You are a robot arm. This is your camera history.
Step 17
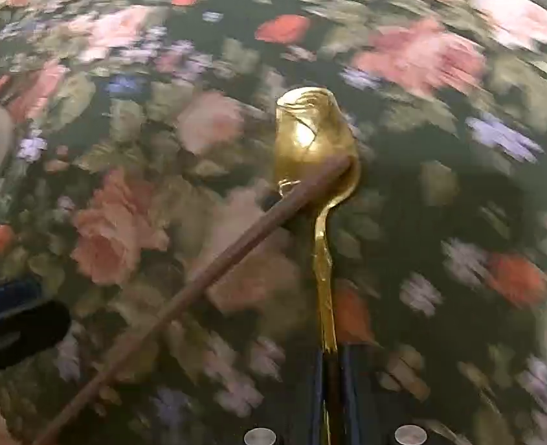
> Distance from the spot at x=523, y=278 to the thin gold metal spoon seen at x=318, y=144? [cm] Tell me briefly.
Close to 8.7 centimetres.
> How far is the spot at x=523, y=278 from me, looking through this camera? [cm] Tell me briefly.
Maybe 11.9 centimetres.
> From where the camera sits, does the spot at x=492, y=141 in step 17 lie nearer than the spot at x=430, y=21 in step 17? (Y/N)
Y
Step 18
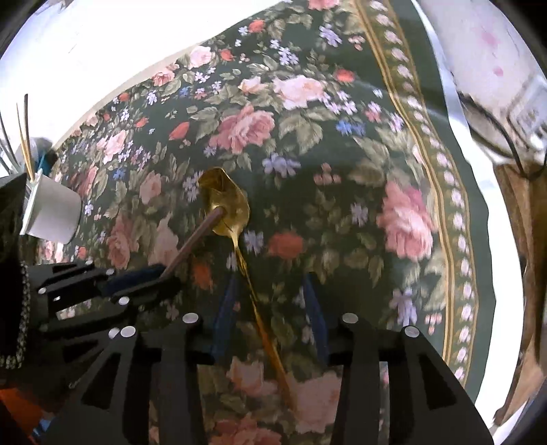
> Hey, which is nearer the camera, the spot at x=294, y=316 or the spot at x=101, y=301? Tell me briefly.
Closer: the spot at x=294, y=316
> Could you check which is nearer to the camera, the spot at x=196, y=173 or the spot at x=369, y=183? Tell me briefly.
The spot at x=369, y=183, I think.
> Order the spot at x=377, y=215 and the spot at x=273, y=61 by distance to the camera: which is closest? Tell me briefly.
The spot at x=377, y=215 sits closer.
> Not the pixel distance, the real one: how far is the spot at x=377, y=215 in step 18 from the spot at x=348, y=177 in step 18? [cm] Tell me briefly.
I'd say 3.5 centimetres.
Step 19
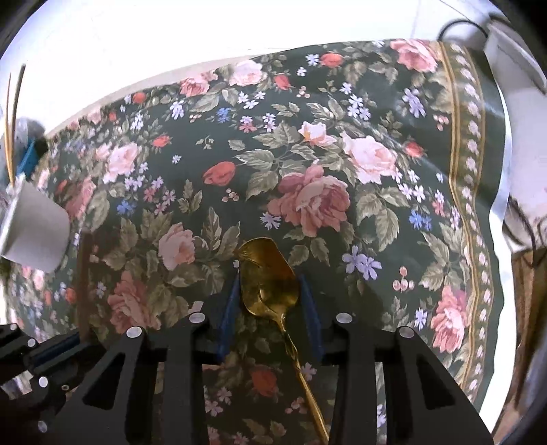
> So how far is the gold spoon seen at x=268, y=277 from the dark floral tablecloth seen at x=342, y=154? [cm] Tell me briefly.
They're about 12.3 centimetres apart.
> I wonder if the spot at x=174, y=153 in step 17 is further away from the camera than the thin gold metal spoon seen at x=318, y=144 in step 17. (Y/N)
Y
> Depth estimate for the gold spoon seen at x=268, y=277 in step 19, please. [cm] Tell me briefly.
It's 12.7 centimetres away.
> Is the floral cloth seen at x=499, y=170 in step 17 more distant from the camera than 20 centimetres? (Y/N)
N
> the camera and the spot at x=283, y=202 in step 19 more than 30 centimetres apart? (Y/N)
N
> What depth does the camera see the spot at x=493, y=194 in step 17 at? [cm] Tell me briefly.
The depth is 13.3 centimetres.
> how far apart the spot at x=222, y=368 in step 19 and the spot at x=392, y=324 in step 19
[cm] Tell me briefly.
The distance is about 11.6 centimetres.
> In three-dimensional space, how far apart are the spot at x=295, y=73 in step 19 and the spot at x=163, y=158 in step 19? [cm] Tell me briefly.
It comes to 16.8 centimetres.
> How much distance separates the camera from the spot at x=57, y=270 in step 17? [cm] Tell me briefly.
18.0 centimetres.
